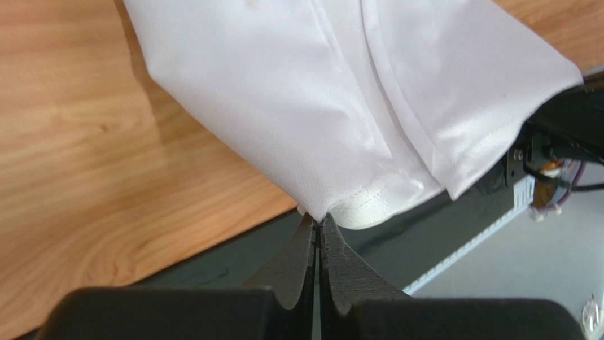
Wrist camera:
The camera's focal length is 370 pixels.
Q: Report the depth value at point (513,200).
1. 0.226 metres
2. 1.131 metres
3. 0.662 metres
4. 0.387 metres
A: 4.
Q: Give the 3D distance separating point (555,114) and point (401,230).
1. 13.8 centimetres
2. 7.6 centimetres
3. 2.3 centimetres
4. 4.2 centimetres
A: 1.
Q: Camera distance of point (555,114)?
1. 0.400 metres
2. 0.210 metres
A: 2.
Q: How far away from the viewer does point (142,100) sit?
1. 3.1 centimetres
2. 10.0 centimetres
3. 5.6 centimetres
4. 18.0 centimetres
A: 4.
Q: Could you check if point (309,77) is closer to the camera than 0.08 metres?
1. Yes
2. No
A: 2.
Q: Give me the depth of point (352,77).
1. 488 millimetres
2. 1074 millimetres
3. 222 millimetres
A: 3.
